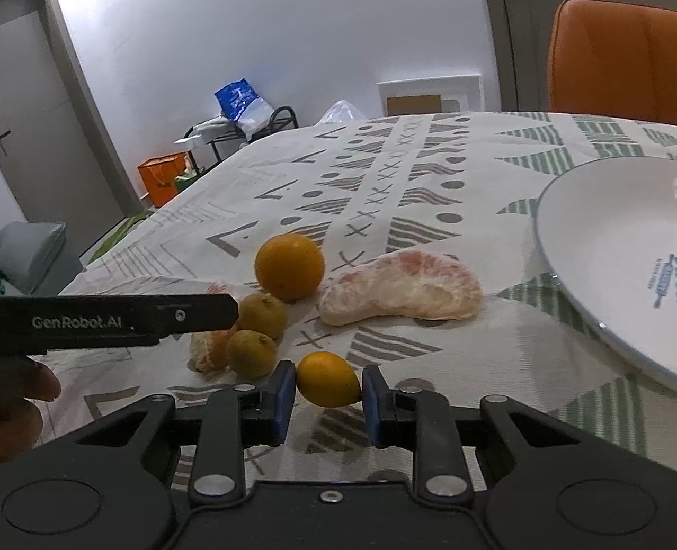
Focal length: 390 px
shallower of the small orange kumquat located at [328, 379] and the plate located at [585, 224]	The small orange kumquat.
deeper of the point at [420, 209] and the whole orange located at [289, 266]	The point at [420, 209].
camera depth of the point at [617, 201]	210 mm.
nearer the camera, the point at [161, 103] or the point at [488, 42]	The point at [488, 42].
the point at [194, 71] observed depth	1889 mm.
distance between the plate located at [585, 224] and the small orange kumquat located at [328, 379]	182 mm.
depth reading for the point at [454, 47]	1383 mm.
